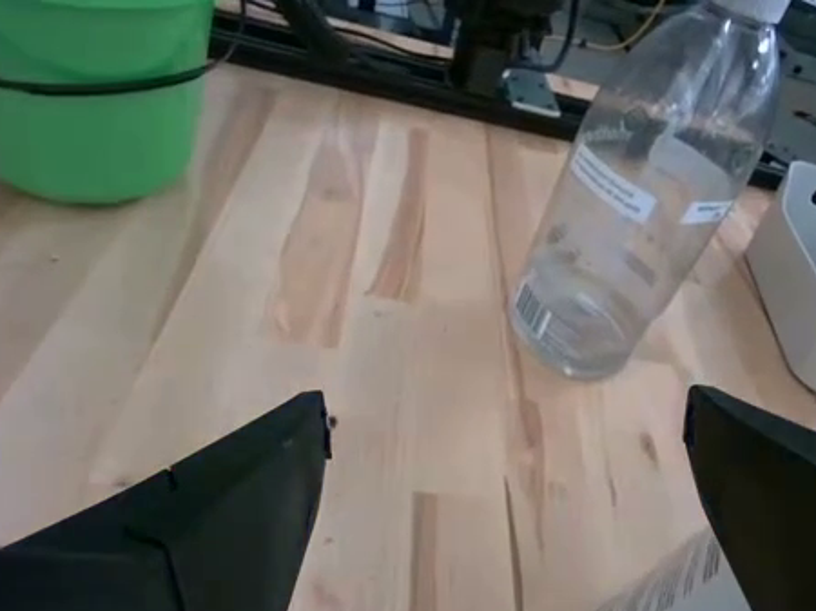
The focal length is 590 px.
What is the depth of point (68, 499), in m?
0.225
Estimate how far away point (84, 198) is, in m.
0.333
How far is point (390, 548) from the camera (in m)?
0.244
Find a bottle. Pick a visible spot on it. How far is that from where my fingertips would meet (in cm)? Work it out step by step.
Where the fingertips would meet: pixel (522, 423), depth ≈ 10.9 cm
Bottle: pixel (677, 124), depth ≈ 24.8 cm
Ahead = object depth − fingertip depth = 24.8 − 10.9 = 13.9 cm
Right of the fingertips ≈ 7.9 cm
Down from the fingertips ≈ -10.2 cm
Straight-line distance = √(ahead² + right² + down²) = √(13.9² + 7.9² + (-10.2)²) = 19.0 cm
